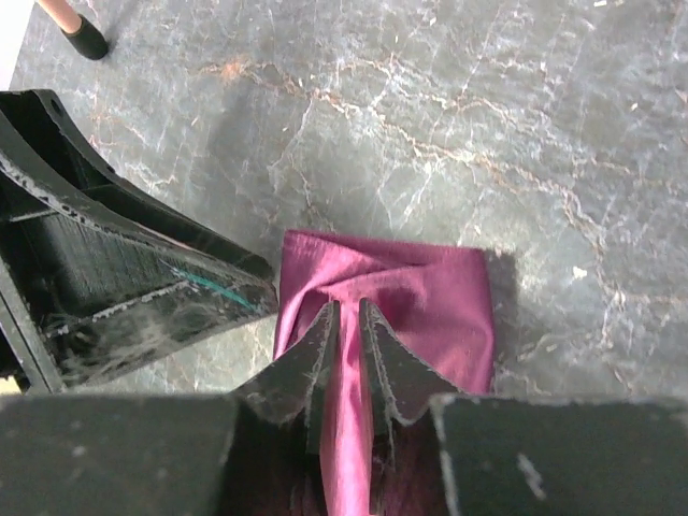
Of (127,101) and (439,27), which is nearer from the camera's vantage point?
(439,27)

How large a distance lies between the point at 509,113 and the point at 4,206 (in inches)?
6.50

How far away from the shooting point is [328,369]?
101mm

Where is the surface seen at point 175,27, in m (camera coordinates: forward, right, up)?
(0.272, -0.098, 0.134)

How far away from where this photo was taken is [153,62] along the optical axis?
28.6 centimetres

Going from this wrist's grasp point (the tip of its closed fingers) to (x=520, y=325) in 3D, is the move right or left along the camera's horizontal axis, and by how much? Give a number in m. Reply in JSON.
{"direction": "right", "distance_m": 0.057}

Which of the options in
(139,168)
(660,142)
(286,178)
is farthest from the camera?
(139,168)

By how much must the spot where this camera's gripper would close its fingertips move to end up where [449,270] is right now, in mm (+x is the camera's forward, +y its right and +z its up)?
(9, 35, 13)

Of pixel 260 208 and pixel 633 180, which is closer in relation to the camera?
pixel 633 180

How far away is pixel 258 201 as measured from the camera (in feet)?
0.748

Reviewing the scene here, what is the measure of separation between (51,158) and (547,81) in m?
0.183

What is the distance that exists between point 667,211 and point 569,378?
0.187 ft

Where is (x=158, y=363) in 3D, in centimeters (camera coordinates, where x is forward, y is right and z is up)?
(27.9, -11.0, -6.3)

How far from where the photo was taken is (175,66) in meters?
0.271

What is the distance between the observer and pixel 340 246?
17.6cm

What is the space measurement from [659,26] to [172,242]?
168 mm

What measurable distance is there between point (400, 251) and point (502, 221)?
1.49 inches

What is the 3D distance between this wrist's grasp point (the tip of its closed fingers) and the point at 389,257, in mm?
33

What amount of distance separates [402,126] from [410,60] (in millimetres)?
25

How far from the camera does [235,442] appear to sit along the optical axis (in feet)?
0.127

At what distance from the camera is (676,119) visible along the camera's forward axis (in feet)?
0.416

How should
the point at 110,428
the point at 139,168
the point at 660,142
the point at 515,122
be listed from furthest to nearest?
the point at 139,168 → the point at 515,122 → the point at 660,142 → the point at 110,428

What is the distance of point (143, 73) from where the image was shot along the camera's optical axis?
29.2cm

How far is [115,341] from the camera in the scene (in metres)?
0.171

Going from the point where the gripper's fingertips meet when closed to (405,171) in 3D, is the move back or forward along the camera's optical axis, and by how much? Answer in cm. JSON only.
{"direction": "forward", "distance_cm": 2.9}

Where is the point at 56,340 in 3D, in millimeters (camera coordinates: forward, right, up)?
(157, -97, -28)

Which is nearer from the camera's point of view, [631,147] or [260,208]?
[631,147]
